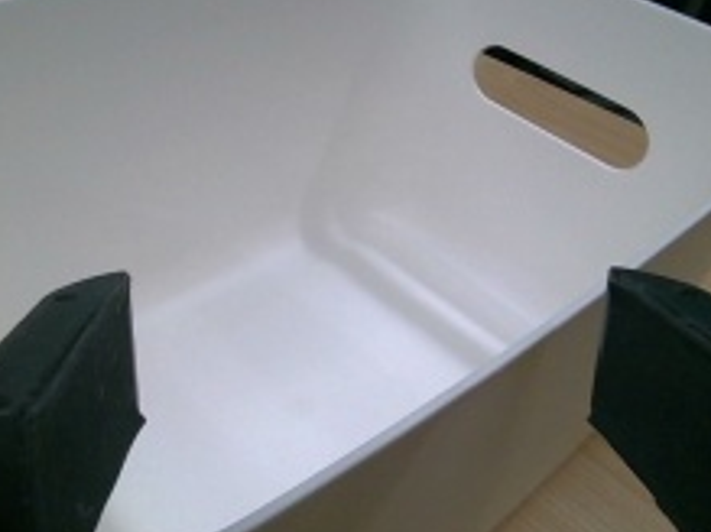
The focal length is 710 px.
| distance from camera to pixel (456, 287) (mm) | 336 |
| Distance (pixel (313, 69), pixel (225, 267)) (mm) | 100 |
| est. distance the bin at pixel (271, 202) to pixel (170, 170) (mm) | 60 |
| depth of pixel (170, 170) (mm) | 289 |
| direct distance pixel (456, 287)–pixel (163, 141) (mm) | 149 |
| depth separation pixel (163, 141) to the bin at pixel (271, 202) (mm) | 55 |
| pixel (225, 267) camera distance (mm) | 329 |
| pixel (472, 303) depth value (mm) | 330 |
